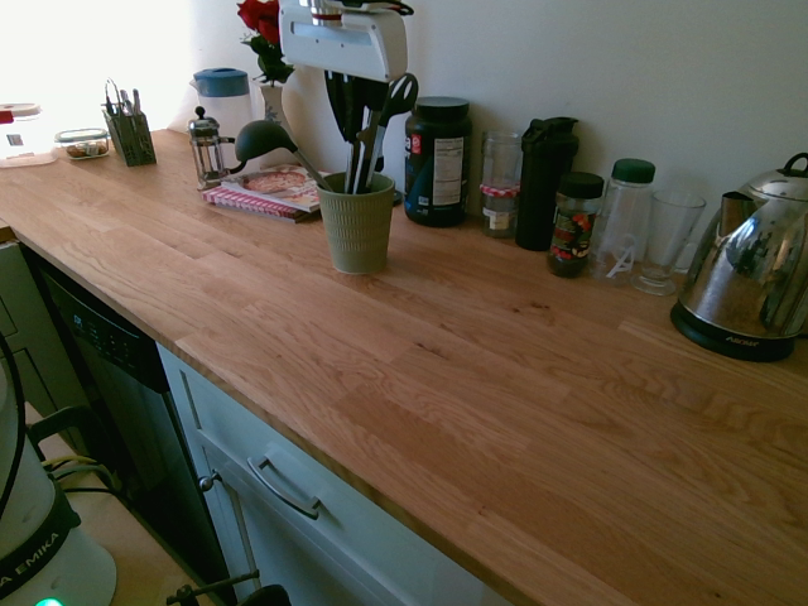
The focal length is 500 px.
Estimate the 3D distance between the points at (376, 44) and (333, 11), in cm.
7.0
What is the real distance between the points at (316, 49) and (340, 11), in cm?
7.1
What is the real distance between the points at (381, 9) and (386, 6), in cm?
0.8
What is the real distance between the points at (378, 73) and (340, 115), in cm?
11.0
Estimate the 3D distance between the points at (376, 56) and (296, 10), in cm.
14.2
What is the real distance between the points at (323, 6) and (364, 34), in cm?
5.5
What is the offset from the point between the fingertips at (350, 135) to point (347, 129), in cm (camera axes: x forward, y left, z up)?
-2.0, 0.1, 0.2
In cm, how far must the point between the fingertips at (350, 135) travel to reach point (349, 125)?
2.6
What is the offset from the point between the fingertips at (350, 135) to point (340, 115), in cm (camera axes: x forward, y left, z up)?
-2.5, 1.2, 2.0
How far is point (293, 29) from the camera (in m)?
0.669
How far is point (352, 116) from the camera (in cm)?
70.0
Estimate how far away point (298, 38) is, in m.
0.668
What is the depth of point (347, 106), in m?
0.687
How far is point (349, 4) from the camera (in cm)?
57.0
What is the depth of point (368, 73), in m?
0.625
